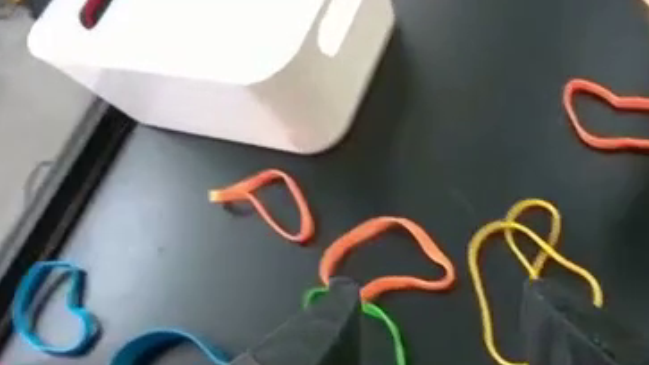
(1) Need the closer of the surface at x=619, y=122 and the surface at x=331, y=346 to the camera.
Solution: The surface at x=331, y=346
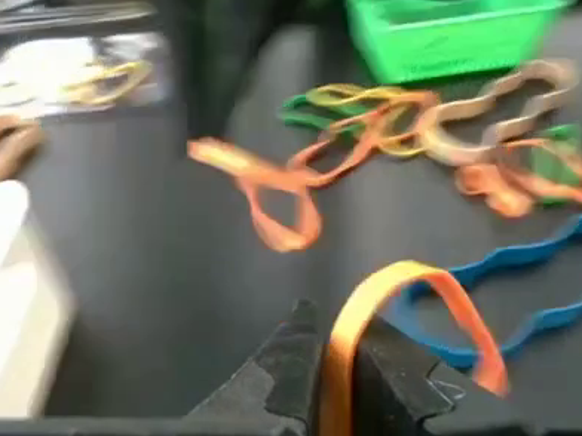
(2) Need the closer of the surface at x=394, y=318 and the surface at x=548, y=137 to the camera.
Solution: The surface at x=394, y=318
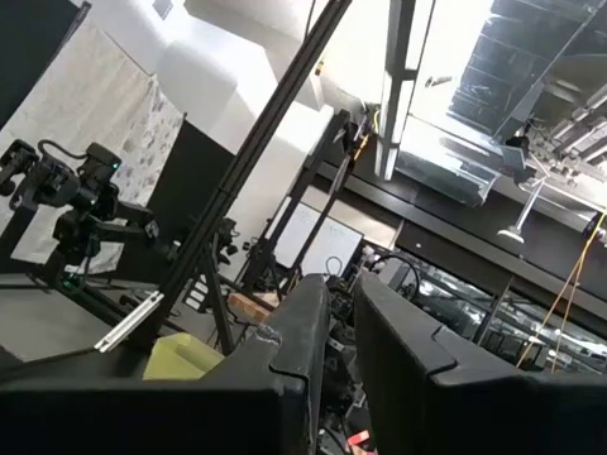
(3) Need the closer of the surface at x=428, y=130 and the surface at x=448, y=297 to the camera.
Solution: The surface at x=428, y=130
